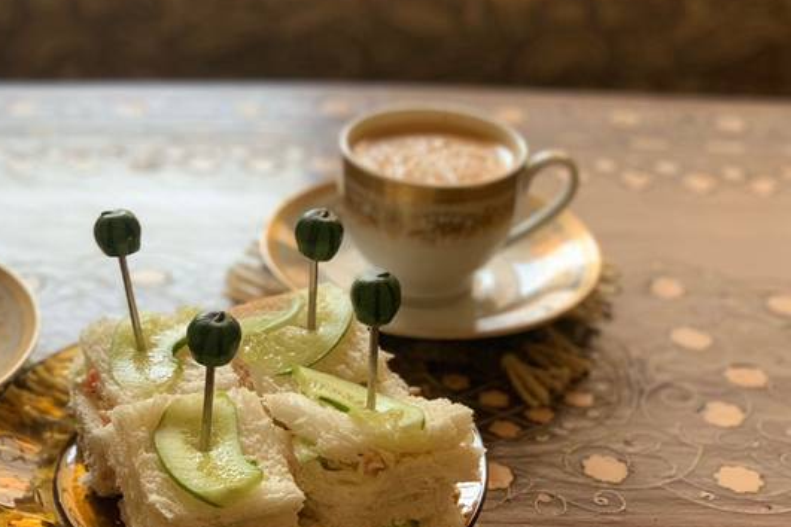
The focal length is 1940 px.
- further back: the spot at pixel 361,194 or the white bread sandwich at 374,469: the spot at pixel 361,194
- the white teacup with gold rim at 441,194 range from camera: 82 centimeters
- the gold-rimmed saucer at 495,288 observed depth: 86 centimeters
